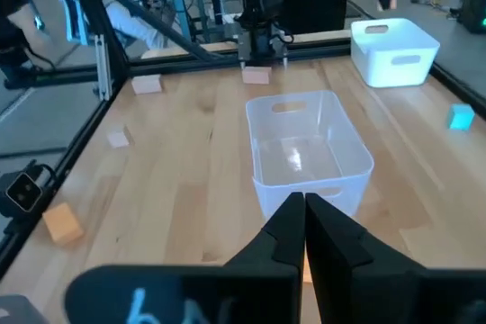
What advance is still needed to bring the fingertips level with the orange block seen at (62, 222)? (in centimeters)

22.3

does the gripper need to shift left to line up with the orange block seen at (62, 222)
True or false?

True

